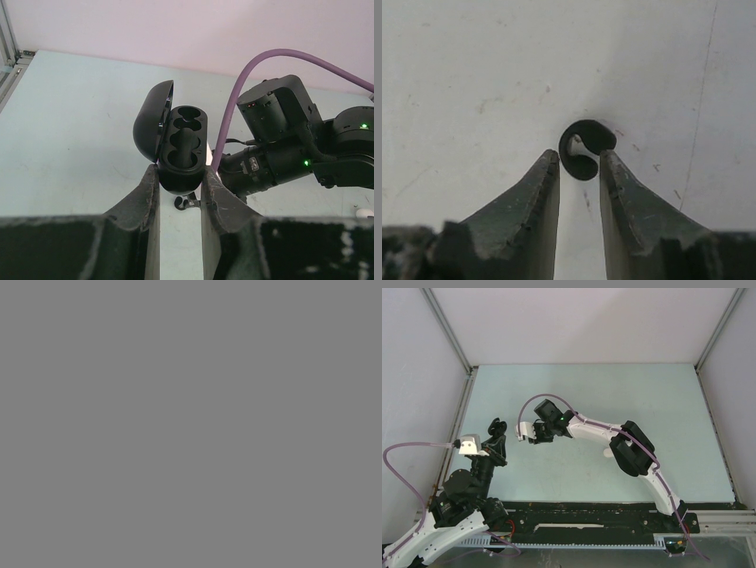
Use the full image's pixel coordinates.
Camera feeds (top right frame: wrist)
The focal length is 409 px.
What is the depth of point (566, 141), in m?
0.182
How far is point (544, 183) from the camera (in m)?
0.118
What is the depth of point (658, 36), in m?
0.190
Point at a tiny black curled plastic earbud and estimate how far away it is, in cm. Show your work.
Position in the image: (588, 146)
Opposite edges: (567, 172), (600, 123)
Span in the image = √((600 − 567)² + (172 − 123)²) = 59 px
Physical span ≈ 2.6 cm
Depth = focal length × physical span / span in the image = 409 × 2.6 / 59 = 18.0 cm
